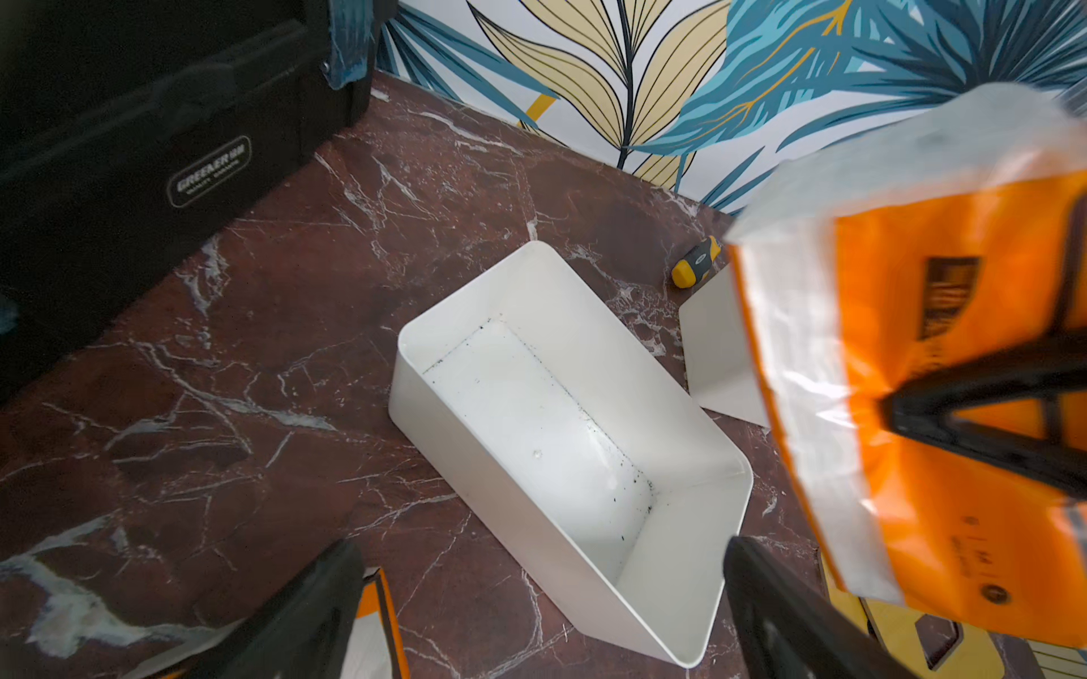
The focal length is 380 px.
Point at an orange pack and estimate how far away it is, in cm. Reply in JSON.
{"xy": [907, 244], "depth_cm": 10.1}
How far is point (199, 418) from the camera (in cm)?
21.6
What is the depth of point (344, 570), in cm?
8.6
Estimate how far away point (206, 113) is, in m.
0.191
